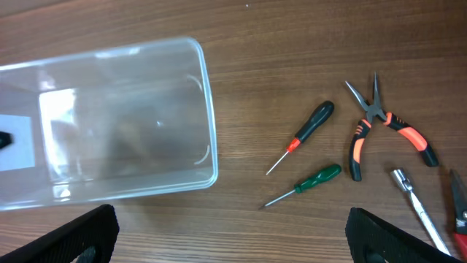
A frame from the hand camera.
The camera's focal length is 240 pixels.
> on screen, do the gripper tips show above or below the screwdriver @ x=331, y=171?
below
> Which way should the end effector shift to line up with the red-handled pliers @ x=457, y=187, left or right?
right
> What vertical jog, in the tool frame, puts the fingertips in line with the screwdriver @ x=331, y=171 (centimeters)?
down by 12 cm
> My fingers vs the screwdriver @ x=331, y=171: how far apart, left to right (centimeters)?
right by 14 cm
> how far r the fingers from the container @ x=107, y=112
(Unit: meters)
0.43 m
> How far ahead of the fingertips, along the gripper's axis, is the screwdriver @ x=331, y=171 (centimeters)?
22 cm
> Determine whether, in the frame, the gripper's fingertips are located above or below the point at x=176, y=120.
below
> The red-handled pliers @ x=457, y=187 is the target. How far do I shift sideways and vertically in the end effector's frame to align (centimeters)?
right by 31 cm; down by 13 cm
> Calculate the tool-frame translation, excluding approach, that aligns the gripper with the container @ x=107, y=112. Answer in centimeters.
left by 24 cm; down by 9 cm
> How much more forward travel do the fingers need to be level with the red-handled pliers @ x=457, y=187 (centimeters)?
19 cm
